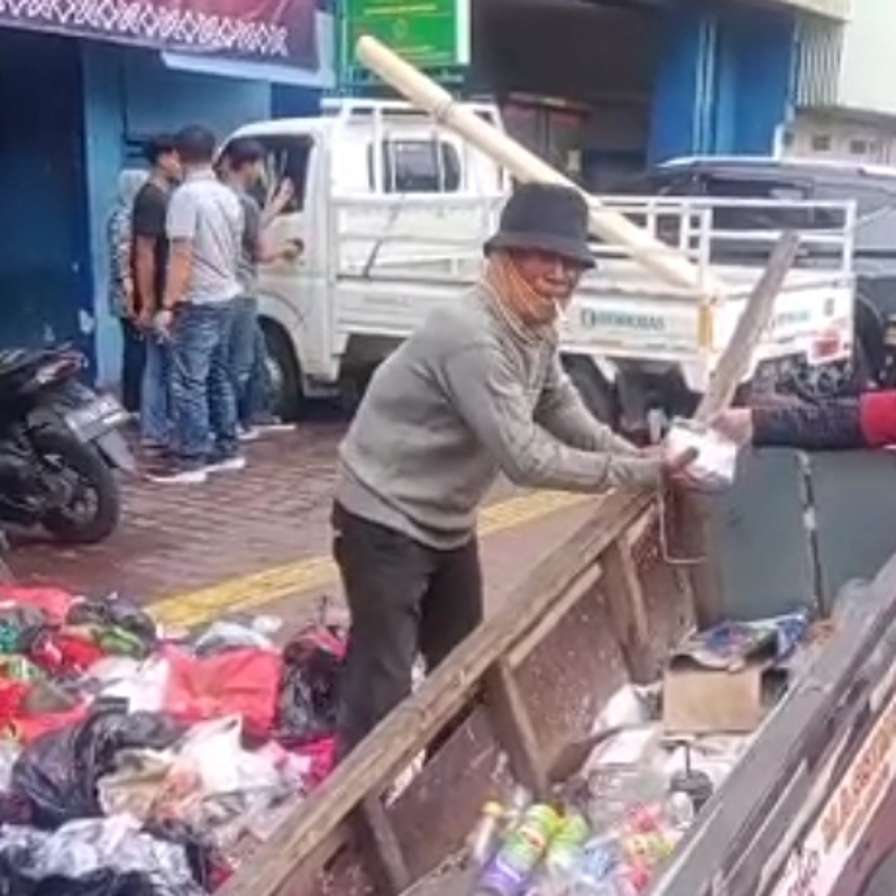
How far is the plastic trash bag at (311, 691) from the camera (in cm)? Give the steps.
Edges: (315, 624), (306, 742)
Real size ≈ 33.4 cm
Apparent size = √((315 − 306)² + (742 − 624)²) = 118 px
Focal length ≈ 1680 px
Distance from the camera = focal length × real size / apparent size = 1680 × 33.4 / 118 = 475.5 cm
